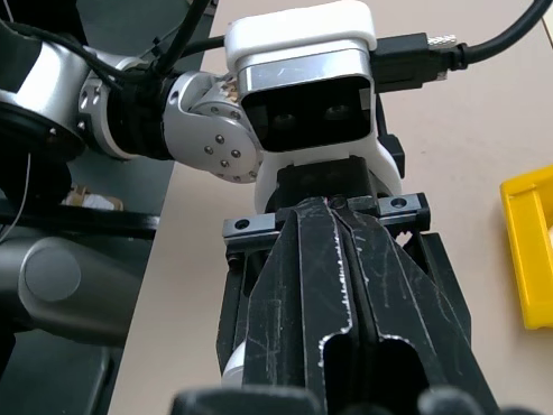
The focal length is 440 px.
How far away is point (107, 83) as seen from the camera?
269 millimetres

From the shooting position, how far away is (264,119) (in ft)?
0.455

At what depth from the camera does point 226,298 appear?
0.144 m

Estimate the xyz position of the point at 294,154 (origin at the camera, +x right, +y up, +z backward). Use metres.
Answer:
(0.007, 0.020, -0.162)

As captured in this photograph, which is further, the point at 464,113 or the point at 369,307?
the point at 464,113

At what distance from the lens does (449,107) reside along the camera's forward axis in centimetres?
42.2

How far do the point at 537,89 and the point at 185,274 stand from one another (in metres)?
0.395

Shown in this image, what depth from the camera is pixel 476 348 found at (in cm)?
30.2

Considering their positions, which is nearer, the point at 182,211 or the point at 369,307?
the point at 369,307

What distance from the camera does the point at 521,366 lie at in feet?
0.973

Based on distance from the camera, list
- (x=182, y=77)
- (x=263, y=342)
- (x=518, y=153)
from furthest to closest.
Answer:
(x=518, y=153), (x=182, y=77), (x=263, y=342)

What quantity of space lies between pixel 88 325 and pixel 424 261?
0.429m

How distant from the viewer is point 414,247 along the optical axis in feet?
0.465

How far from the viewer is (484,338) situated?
12.01 inches

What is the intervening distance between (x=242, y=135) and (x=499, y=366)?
230 mm

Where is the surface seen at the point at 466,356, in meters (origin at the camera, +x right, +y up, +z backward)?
(0.026, -0.021, -0.061)

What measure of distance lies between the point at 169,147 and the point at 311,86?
0.543ft

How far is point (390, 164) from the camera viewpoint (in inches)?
6.91

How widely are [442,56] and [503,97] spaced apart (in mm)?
342

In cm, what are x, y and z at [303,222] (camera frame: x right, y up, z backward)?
(0.5, -0.3, -7.9)

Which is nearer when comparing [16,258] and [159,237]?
[159,237]

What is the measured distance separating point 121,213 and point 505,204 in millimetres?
909

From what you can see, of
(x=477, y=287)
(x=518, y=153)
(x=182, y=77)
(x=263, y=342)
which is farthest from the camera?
(x=518, y=153)
